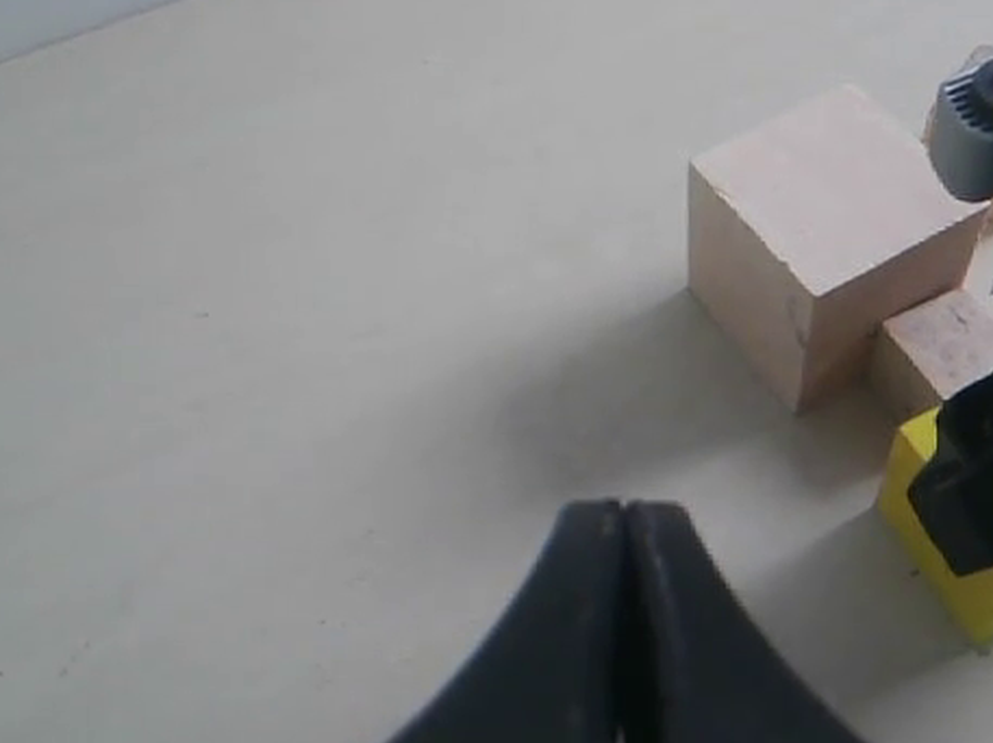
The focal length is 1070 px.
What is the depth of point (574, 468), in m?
0.418
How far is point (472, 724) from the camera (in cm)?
7.3
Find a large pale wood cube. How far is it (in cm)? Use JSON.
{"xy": [826, 227], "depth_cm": 38.0}
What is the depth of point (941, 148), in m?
0.273
